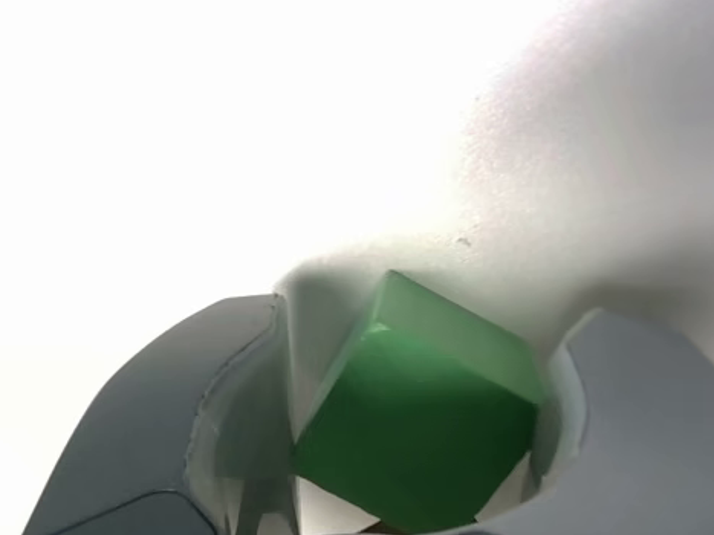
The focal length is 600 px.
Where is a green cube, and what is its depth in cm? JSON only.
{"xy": [431, 393], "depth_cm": 11.3}
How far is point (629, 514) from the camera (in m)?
0.06
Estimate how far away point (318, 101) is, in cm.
13.4
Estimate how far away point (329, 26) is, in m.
0.13
